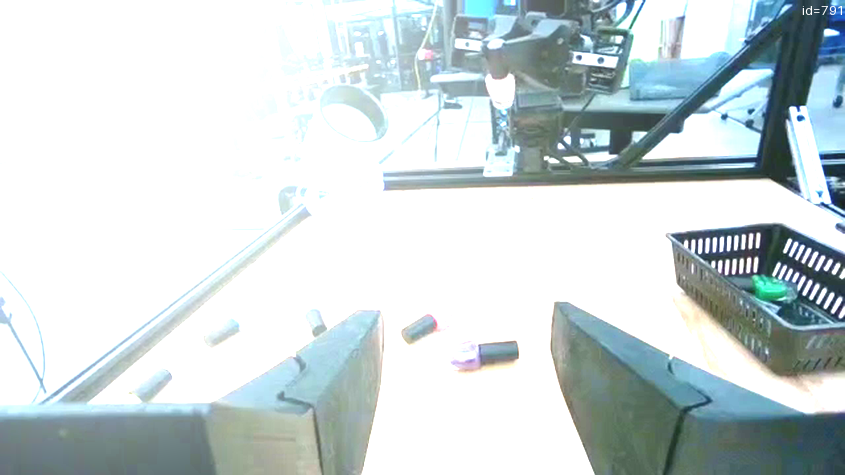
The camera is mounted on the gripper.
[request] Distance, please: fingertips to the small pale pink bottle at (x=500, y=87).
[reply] 349mm
